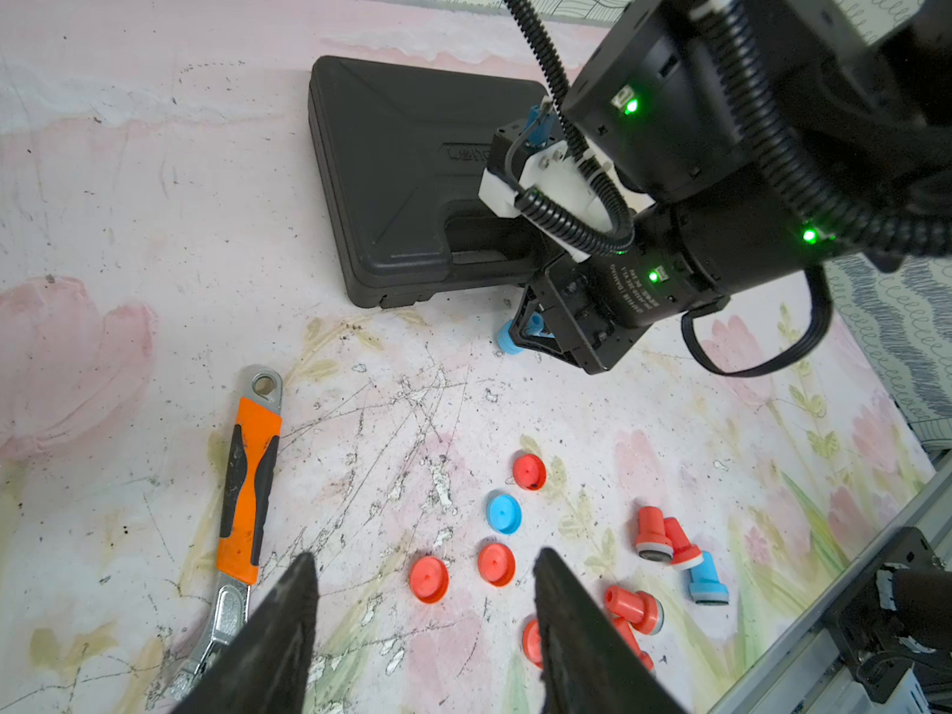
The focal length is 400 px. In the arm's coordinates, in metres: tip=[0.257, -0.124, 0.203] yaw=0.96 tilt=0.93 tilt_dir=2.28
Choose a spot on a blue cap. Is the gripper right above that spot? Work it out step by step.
Blue cap: pixel (504, 511)
Where the gripper would land: (335, 553)
Gap right in the image ≈ 0.123 m
Gap up in the image ≈ 0.025 m
Image right, in the arm's axes = (cos(yaw), sin(yaw)) = (cos(0.96), sin(0.96)) = (0.574, 0.819)
Image up, in the arm's axes = (-sin(yaw), cos(yaw)) = (-0.819, 0.574)
Move = gap right × image right + gap up × image up = 0.123 × (0.574, 0.819) + 0.025 × (-0.819, 0.574) = (0.050, 0.115) m
New position = tip + move = (0.257, -0.124) + (0.050, 0.115) = (0.307, -0.009) m
Length of the move = √(0.050² + 0.115²) = 0.125 m
Lined up (within 0.02 m)? 0.125 ≥ 0.02, so no
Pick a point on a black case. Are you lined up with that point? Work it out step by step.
Black case: pixel (405, 125)
Where the gripper would land: (335, 553)
Gap right in the image ≈ 0.019 m
Gap up in the image ≈ 0.285 m
Image right, in the arm's axes = (cos(yaw), sin(yaw)) = (cos(0.96), sin(0.96)) = (0.574, 0.819)
Image up, in the arm's axes = (-sin(yaw), cos(yaw)) = (-0.819, 0.574)
Move = gap right × image right + gap up × image up = 0.019 × (0.574, 0.819) + 0.285 × (-0.819, 0.574) = (-0.223, 0.179) m
New position = tip + move = (0.257, -0.124) + (-0.223, 0.179) = (0.034, 0.055) m
Length of the move = √((-0.223)² + 0.179²) = 0.286 m
Lined up (within 0.02 m)? 0.286 ≥ 0.02, so no
